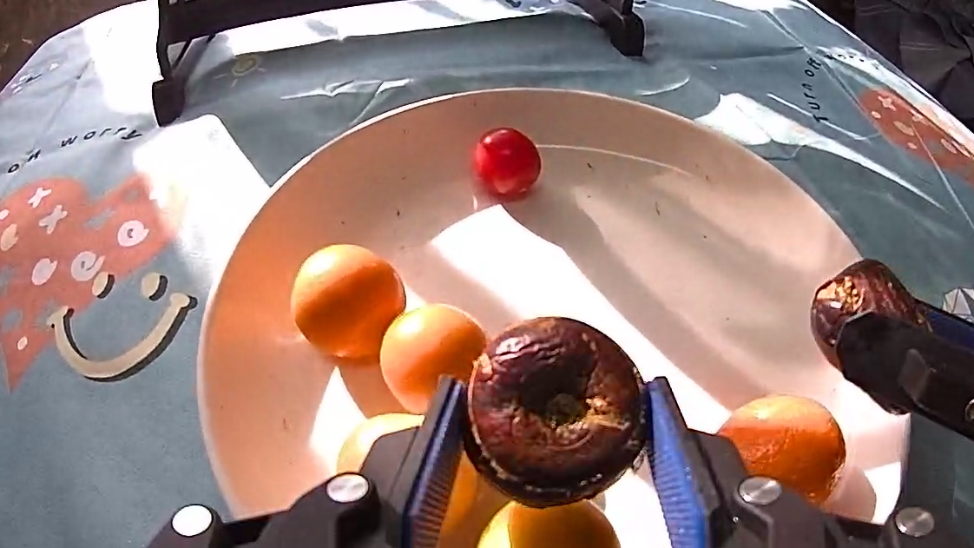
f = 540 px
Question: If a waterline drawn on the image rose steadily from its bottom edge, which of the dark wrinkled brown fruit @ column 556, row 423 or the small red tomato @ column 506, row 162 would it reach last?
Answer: The small red tomato

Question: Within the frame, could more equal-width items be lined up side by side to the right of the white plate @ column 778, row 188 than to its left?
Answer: No

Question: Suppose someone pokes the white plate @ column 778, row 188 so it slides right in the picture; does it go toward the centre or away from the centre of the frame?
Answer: Away from the centre

